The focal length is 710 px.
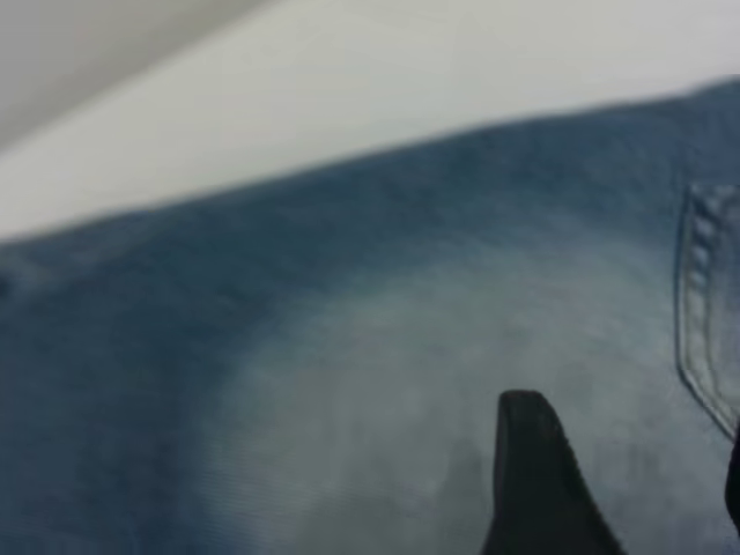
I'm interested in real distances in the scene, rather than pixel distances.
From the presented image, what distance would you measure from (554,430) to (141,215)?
16.0cm

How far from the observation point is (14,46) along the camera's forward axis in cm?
25.5

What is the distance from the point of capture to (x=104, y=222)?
223 mm

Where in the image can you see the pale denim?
(347, 393)

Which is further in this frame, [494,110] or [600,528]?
[494,110]

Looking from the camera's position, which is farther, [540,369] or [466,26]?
[466,26]

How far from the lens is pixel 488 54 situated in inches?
9.99

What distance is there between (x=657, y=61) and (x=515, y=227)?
0.297 ft

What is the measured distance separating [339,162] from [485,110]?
0.181ft

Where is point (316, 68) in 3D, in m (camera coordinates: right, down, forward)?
(-0.022, -0.078, 0.253)

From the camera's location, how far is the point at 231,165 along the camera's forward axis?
236 mm

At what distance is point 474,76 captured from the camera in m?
0.250

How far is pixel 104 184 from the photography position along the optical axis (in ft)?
0.771

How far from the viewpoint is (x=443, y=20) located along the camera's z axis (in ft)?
0.855

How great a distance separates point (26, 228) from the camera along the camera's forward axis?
227 millimetres

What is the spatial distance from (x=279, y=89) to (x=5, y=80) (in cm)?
9.8

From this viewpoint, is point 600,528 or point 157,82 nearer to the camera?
point 600,528

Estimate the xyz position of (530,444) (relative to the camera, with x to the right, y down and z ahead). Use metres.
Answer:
(0.022, 0.023, 0.103)
